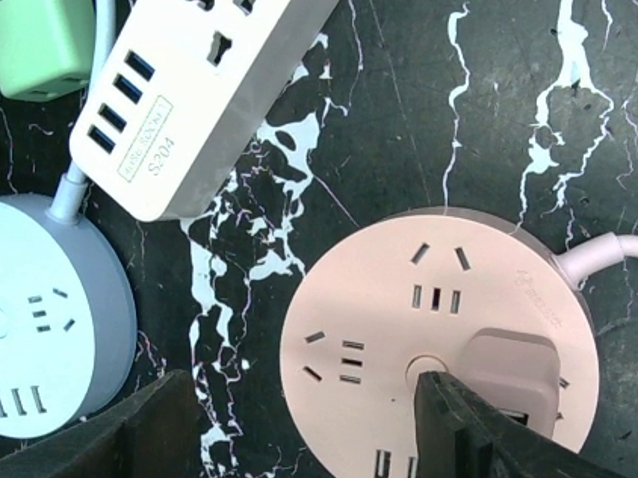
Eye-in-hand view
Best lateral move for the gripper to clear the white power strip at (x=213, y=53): right.
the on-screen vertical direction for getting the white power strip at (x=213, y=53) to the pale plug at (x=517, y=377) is down
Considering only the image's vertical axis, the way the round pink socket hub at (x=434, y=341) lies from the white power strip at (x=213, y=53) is down.
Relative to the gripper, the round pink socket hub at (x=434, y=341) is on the right.
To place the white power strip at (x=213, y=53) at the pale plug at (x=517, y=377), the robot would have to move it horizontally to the right in the image.
